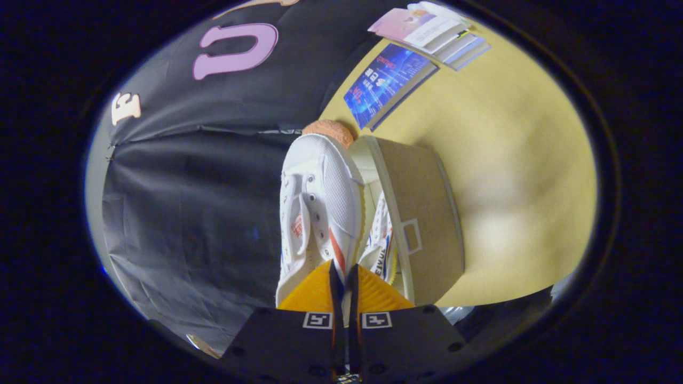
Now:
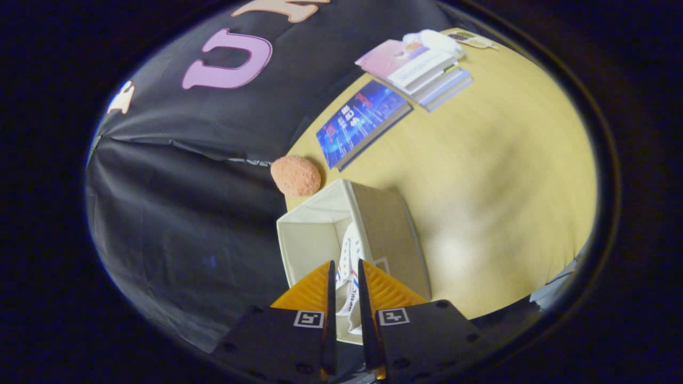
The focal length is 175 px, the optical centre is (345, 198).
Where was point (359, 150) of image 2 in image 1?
[389, 109]
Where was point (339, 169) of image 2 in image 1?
[371, 129]
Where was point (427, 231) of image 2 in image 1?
[462, 192]
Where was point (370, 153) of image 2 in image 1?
[401, 112]
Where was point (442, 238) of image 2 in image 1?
[477, 202]
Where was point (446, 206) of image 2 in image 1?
[482, 167]
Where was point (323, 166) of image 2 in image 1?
[354, 127]
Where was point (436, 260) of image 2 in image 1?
[471, 225]
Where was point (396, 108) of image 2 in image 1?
[421, 67]
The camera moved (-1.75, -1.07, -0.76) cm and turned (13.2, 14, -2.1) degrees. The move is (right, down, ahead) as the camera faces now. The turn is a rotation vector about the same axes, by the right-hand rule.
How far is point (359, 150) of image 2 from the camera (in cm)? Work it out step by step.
Match in image 1: (389, 109)
Lens distortion: too large to triangulate
Estimated depth ≈ 42.9 cm
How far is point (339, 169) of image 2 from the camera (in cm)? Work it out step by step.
Match in image 1: (371, 129)
Lens distortion: too large to triangulate
Estimated depth ≈ 49.1 cm
